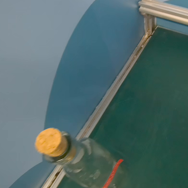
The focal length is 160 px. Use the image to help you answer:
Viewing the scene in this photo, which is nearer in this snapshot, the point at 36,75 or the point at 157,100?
the point at 36,75

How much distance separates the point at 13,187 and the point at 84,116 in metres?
0.213

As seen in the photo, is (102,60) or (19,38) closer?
(19,38)

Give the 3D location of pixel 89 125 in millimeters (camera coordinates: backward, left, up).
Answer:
(-459, 8, -81)

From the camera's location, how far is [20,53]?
31.7 centimetres

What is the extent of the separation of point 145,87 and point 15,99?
1.010 feet

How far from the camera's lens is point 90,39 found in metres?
0.418

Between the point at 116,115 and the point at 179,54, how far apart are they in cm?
27.6

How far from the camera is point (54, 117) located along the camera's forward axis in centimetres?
41.8

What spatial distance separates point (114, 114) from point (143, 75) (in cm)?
14.5

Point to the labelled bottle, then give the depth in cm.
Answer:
(90, 165), 20.0 cm

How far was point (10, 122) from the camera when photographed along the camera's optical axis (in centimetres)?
34.7

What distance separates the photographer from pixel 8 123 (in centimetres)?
34.6

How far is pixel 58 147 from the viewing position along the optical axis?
0.156m

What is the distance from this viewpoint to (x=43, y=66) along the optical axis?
35.6 centimetres

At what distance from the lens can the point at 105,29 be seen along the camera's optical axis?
445 millimetres

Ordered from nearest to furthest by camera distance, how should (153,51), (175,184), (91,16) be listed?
(175,184) < (91,16) < (153,51)

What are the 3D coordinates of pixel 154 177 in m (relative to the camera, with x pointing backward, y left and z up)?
(-0.339, -0.137, -0.181)
